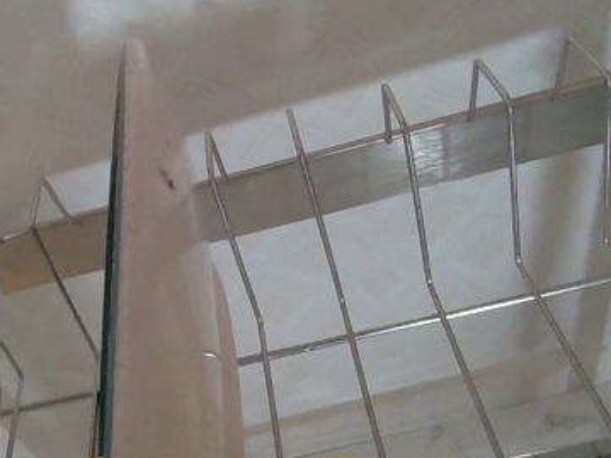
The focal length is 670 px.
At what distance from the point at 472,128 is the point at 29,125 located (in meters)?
0.180

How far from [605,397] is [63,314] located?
41.2 centimetres

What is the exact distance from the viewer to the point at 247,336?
0.416 meters

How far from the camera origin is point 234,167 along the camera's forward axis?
31.9cm

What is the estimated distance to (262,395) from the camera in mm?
469

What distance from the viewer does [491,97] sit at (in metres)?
0.324

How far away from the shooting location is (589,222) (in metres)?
0.405

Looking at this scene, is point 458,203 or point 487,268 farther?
point 487,268

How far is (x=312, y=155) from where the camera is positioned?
0.234 m

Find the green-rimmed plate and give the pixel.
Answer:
[147, 378]

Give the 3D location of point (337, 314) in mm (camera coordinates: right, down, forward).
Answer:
(19, 53, 421)

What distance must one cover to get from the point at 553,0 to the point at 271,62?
12.3 cm

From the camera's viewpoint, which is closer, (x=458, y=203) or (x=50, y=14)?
(x=50, y=14)

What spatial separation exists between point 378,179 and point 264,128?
84 millimetres

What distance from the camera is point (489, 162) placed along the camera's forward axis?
9.71 inches

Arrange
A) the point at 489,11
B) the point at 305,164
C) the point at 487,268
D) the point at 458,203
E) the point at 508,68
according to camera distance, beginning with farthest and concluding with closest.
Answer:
the point at 487,268, the point at 458,203, the point at 508,68, the point at 489,11, the point at 305,164

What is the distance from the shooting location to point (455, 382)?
503 millimetres

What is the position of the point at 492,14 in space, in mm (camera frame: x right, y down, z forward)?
(78, -91, 293)
